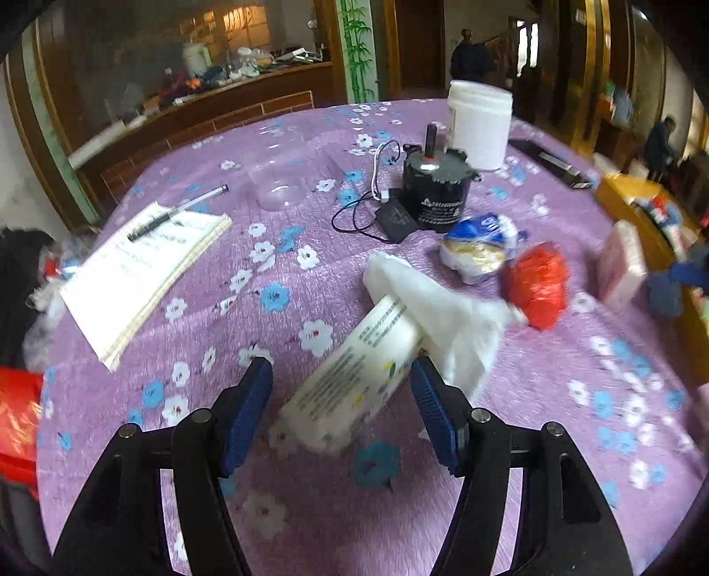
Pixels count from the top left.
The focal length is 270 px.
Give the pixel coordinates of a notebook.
<142, 270>
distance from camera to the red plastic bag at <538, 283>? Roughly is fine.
From where the picture was taken, the red plastic bag at <538, 283> is about 5 inches away.
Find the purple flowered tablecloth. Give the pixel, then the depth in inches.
<265, 487>, 4 inches
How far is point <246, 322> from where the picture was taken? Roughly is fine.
Point <246, 322> appears at a camera distance of 6 inches.
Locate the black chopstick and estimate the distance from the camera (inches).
This image doesn't seem to have a black chopstick in it.
